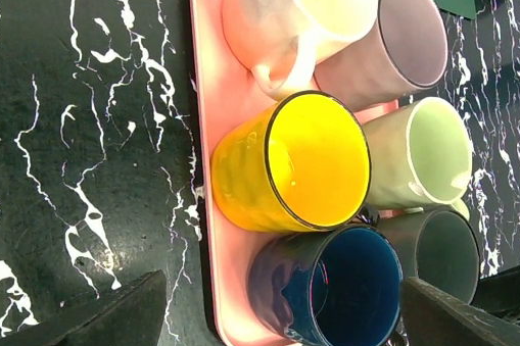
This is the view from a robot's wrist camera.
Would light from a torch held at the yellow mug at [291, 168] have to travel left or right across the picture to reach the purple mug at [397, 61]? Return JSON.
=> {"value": "right"}
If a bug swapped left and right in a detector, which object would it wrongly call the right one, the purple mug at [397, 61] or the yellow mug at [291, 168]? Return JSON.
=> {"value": "the yellow mug"}
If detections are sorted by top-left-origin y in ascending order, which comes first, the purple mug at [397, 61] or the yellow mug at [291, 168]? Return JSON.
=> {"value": "the purple mug"}
